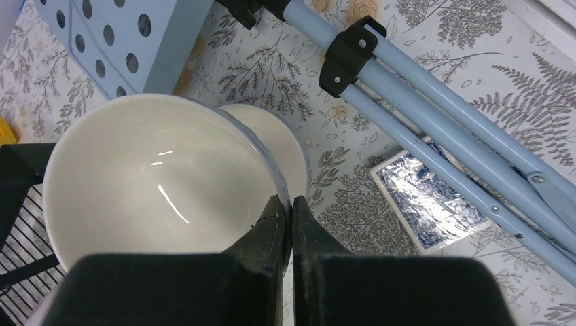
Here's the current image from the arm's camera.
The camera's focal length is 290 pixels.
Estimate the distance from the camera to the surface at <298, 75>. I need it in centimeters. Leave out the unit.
28.5

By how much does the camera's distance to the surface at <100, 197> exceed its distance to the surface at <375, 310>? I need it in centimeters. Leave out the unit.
12.4

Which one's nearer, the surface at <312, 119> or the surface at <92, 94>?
surface at <312, 119>

